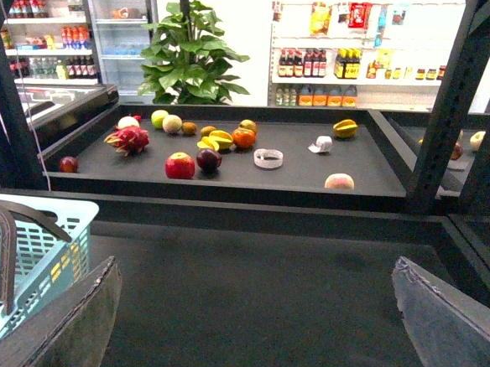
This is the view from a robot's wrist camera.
how much left or right till im lined up with the basket at pixel x=38, y=281
(Unit: centimetres) No need to be exact.
=> left 25 cm
Quick one: depth of the basket at pixel x=38, y=281, in centimetres? No need to be exact.
=> roughly 43 cm
What is the up/down distance the TCP must travel in the tool frame to align with the basket at pixel x=38, y=281, in centimetres? No need to be exact.
=> down 25 cm
